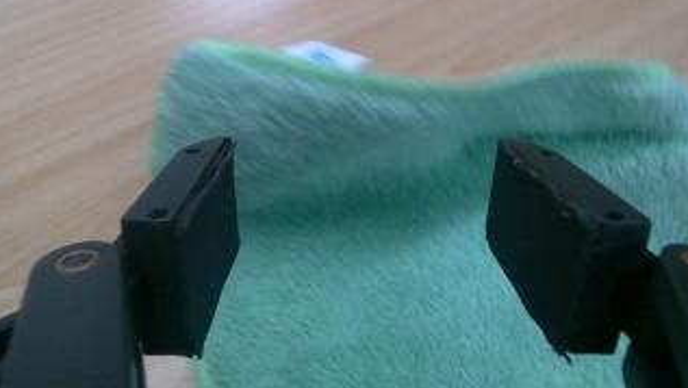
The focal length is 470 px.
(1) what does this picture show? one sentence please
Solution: a green fuzzy cloth lies on a light wood-look surface, with the two dark jaws of a gripper on either side of the view.
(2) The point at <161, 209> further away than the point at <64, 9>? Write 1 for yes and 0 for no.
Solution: 0
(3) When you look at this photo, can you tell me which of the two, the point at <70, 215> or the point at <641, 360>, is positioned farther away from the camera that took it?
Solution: point at <70, 215>
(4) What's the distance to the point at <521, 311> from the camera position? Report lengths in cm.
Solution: 17.5
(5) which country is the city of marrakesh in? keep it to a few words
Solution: morocco
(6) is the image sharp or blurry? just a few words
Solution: rather blurry and soft
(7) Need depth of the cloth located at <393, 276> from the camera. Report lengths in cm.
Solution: 17.9
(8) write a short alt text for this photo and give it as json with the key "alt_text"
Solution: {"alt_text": "open black gripper jaws above a green cloth on a pale wood-look surface"}
